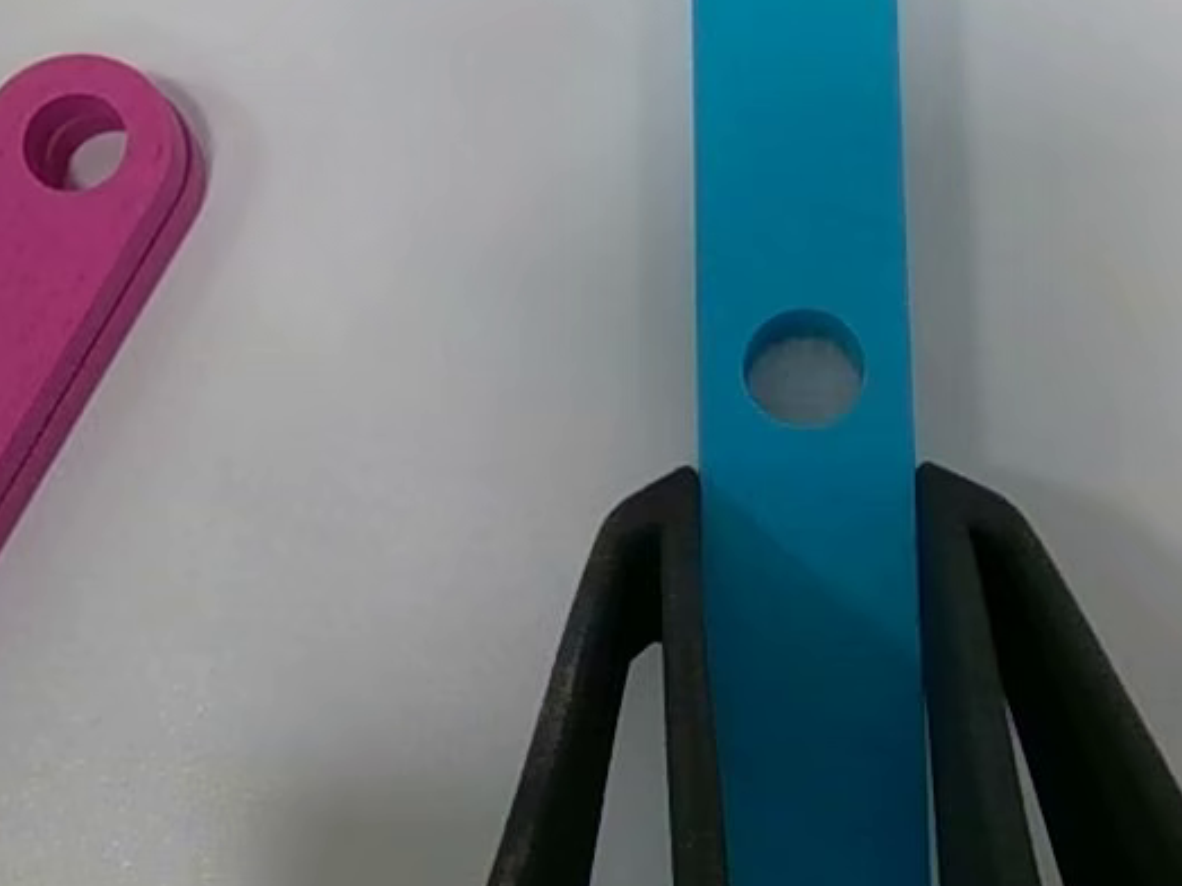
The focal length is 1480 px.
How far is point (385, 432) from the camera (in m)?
0.123
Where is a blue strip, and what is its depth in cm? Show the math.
Location: (801, 215)
Edges: (696, 438), (913, 429)
Apparent size = √((913 - 696)² + (438 - 429)²) = 217 px
Real size ≈ 1.7 cm
Depth = focal length × real size / apparent size = 1480 × 1.7 / 217 = 11.6 cm
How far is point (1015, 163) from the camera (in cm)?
12.7
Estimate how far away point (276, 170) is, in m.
0.127
